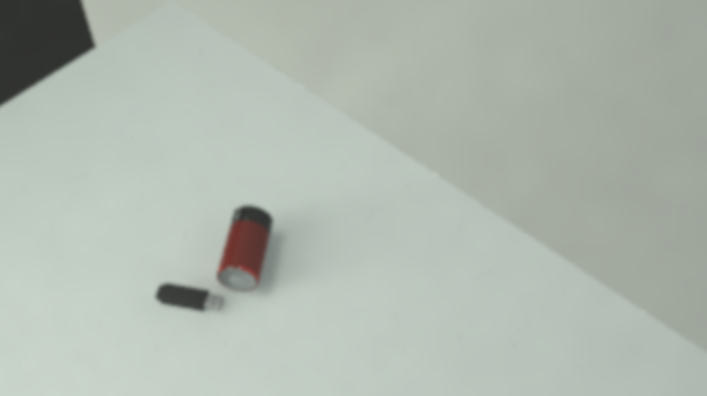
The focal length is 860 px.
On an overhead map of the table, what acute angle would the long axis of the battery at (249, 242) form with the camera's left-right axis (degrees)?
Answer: 83
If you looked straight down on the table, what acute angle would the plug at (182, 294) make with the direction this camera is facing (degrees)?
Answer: 79
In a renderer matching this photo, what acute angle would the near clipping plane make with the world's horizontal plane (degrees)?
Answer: 39
